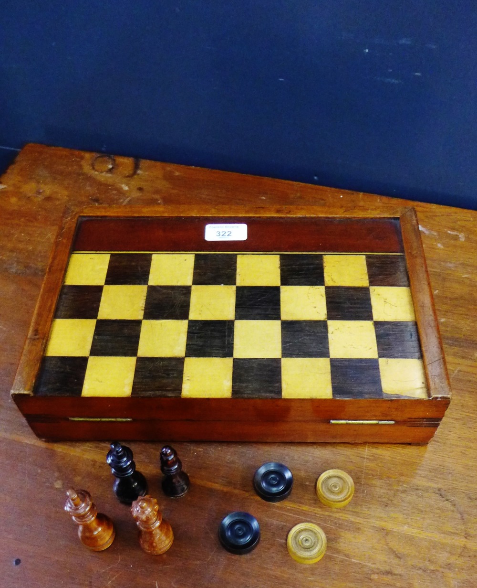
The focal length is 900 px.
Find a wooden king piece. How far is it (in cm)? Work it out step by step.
Pixel: (89, 520)
Opposite edges: (69, 488), (106, 547)
Size in the image = √((106 − 69)² + (547 − 488)²) = 70 px
True size ≈ 5.4 cm
Distance = focal length × true size ÷ size in the image = 900 × 5.4 ÷ 70 = 69.4 cm
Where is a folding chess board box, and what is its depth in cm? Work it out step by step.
Pixel: (235, 330)
Opposite edges: (30, 330), (435, 330)
Size in the image = 435 − 30 = 405 px
True size ≈ 35.0 cm
Distance = focal length × true size ÷ size in the image = 900 × 35.0 ÷ 405 = 77.8 cm
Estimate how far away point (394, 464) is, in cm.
75.5
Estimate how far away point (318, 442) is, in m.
0.77
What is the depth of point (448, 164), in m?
0.95
